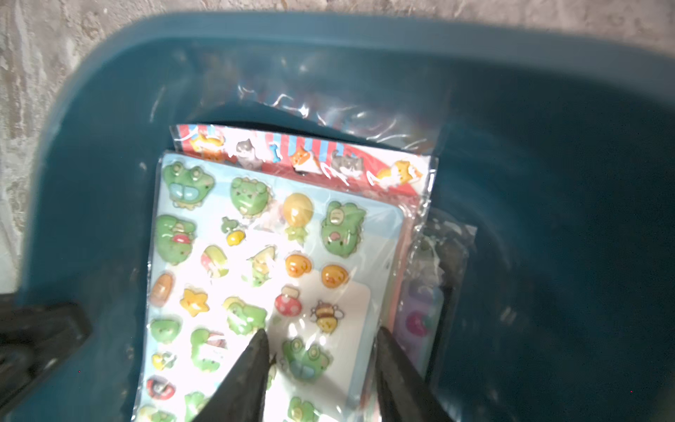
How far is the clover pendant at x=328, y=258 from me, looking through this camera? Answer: I can't see the clover pendant here.
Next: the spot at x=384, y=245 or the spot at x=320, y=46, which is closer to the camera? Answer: the spot at x=320, y=46
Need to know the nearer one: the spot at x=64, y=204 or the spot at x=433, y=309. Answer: the spot at x=64, y=204
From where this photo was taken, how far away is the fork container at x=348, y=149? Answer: I can't spot any fork container.
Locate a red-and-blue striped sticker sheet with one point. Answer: x=310, y=153
